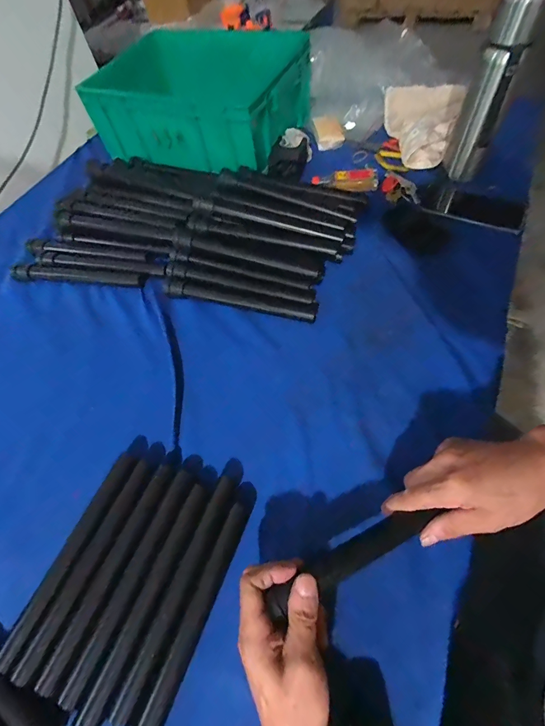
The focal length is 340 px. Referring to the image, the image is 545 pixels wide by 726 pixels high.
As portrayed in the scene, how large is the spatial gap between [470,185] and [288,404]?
0.57 meters

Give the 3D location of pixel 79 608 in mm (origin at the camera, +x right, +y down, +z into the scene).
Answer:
(-197, 251, 346)

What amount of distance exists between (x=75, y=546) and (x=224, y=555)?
16.4 centimetres

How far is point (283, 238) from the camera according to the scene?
546 millimetres

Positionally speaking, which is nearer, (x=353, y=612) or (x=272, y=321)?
(x=353, y=612)

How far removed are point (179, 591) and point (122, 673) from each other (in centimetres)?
7.6

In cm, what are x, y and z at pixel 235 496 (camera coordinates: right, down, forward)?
(-4.1, 15.2, 38.3)

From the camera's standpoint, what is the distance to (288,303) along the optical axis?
0.52 metres

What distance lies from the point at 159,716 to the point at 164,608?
0.08 m

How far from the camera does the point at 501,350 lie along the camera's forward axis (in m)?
0.46

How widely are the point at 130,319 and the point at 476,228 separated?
0.59m

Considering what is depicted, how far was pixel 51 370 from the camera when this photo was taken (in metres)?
0.54

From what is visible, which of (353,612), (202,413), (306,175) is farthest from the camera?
(306,175)

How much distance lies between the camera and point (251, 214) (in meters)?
0.56

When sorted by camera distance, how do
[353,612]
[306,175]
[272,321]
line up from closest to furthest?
1. [353,612]
2. [272,321]
3. [306,175]

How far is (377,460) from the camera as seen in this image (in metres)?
0.39

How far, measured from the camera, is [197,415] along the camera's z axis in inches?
18.09

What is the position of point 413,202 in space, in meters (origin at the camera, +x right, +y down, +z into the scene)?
(0.258, -0.294, 0.621)

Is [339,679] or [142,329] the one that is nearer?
[339,679]

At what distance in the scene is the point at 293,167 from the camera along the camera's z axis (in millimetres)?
655

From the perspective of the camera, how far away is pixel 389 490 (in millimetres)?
367

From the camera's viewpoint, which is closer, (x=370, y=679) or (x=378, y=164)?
(x=370, y=679)

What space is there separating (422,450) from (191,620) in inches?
11.78
